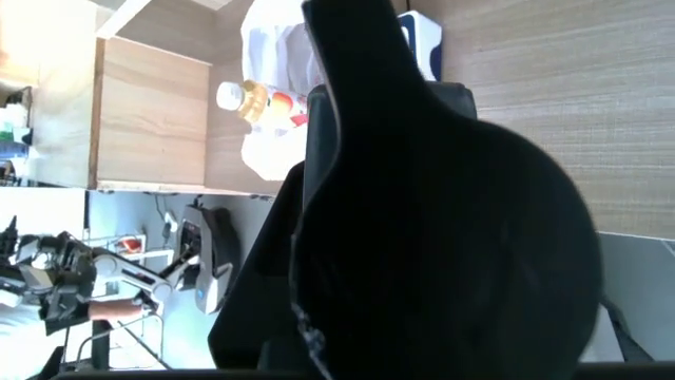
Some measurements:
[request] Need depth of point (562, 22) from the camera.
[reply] 14.6 in
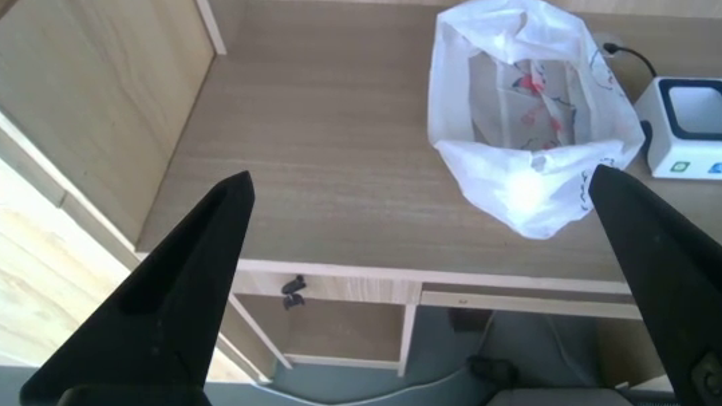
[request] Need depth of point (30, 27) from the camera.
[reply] 13.7 in
